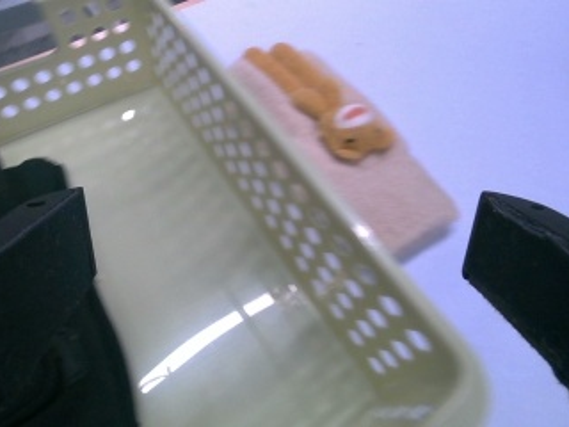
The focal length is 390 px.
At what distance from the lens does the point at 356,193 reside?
23.5cm

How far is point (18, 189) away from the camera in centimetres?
20.6

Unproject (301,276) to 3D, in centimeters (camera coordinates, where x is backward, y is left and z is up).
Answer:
(-21.2, -0.9, -3.4)

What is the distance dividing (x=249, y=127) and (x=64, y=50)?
156 millimetres

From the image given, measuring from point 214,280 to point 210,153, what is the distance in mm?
86

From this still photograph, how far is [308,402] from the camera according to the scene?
7.45 inches

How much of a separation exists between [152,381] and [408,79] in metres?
0.288

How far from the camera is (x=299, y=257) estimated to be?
201mm

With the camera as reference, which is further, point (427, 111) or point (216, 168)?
point (427, 111)

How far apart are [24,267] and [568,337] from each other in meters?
0.090

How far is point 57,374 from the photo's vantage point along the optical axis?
159 mm

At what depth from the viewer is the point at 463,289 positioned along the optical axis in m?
0.232

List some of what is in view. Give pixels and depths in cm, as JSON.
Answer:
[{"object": "beige glove", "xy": [358, 169], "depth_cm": 24.5}, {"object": "basket wall", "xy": [304, 232], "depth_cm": 18.3}]

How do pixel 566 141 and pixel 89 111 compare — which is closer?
pixel 89 111

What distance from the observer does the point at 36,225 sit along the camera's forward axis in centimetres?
6.4

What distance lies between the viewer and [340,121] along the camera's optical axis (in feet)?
0.819

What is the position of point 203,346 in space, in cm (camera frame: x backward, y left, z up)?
(-19.8, 4.2, -6.9)

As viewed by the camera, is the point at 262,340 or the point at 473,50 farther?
the point at 473,50
